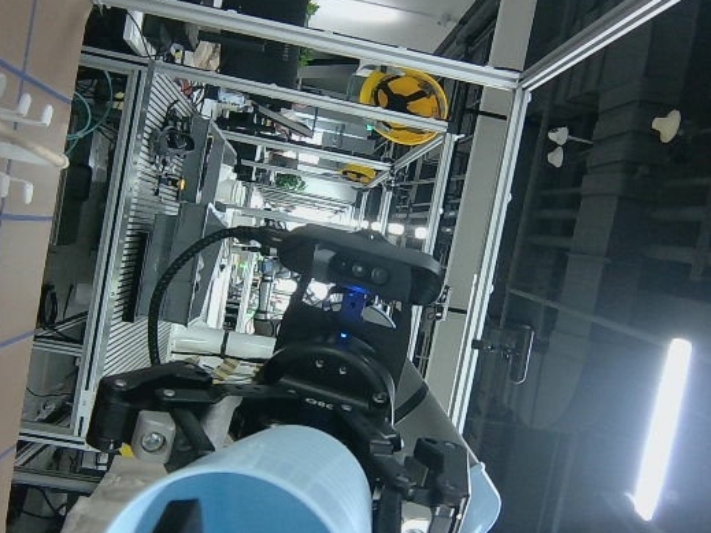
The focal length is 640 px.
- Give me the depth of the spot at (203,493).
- Its depth is about 17.4 centimeters.
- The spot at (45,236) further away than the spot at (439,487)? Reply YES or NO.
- YES
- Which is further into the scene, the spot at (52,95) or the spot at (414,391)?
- That's the spot at (52,95).
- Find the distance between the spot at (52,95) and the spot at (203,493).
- The distance is about 122.0 centimeters.
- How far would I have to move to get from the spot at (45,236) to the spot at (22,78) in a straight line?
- It comes to 34.2 centimeters.
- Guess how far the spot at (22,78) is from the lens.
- Maybe 106.2 centimeters.
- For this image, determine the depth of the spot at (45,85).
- 115.9 centimeters or so.
